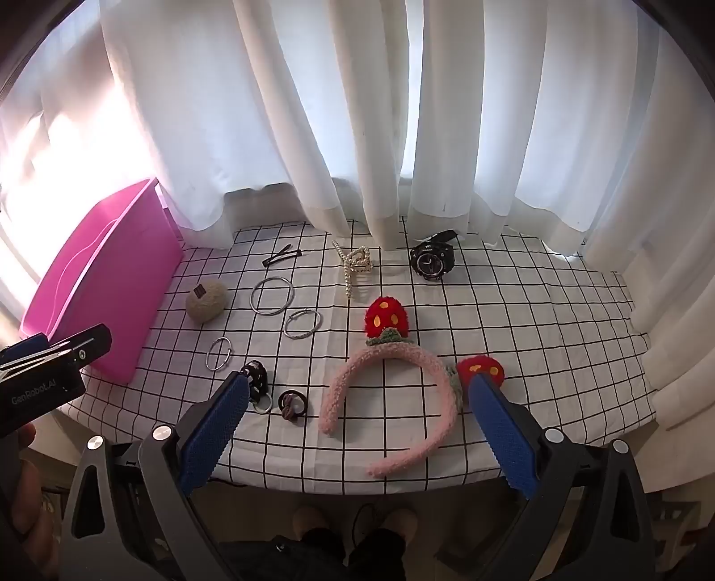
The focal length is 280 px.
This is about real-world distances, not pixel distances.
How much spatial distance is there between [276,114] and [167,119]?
17.9 cm

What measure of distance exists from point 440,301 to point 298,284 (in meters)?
0.217

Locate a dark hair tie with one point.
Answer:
(293, 405)

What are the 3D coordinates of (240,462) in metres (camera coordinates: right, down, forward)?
(-0.145, 0.191, 0.273)

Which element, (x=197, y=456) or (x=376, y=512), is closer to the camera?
(x=197, y=456)

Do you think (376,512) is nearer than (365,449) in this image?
No

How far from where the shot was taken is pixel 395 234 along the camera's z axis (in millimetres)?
429

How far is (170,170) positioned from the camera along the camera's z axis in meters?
0.317

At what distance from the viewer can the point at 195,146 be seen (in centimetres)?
33.7

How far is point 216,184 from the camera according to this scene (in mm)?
423

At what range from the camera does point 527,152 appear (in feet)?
1.101

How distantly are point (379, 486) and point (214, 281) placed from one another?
0.370 meters

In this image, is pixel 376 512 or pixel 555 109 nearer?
pixel 555 109

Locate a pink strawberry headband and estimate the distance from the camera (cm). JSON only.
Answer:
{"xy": [398, 393], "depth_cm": 32.0}

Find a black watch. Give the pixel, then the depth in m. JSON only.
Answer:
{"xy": [432, 260], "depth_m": 0.388}

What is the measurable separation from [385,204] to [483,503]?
3.558 ft

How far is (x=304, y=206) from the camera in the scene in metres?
0.434

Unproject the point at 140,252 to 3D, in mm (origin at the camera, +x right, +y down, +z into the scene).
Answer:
(-365, -88, 346)

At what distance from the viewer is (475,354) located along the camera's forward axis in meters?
0.341

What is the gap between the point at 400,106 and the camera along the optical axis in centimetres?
28.9
